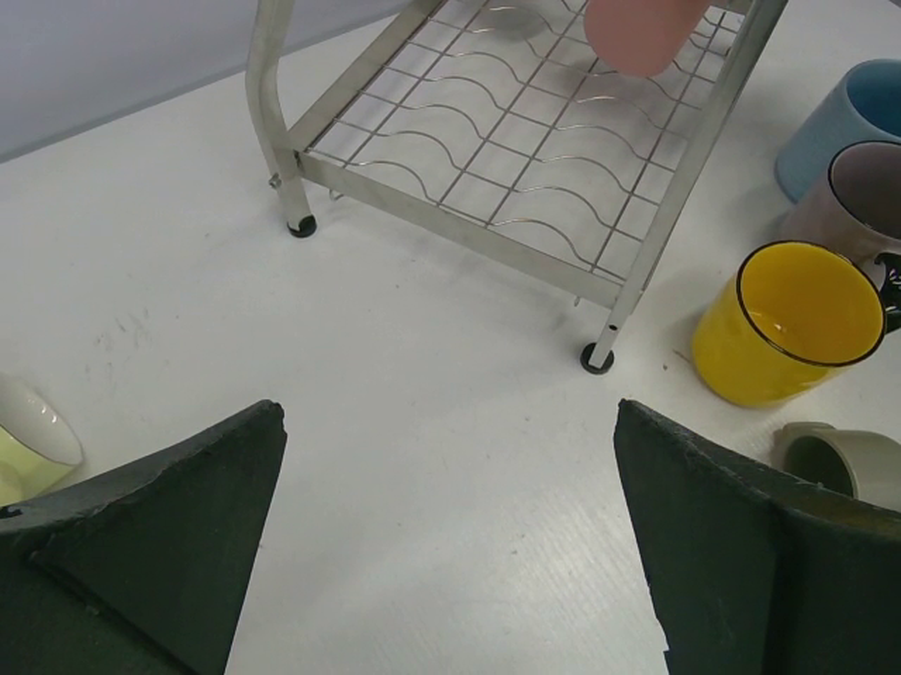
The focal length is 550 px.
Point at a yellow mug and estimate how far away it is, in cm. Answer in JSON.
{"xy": [798, 315], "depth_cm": 38.7}
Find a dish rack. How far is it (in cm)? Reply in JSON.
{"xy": [480, 125], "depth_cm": 51.4}
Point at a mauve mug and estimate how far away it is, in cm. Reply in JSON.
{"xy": [849, 214], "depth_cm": 35.7}
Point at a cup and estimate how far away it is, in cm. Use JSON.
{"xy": [855, 464], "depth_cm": 31.3}
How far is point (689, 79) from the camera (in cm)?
53.8
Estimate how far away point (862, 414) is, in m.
0.386
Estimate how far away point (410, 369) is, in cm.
40.5
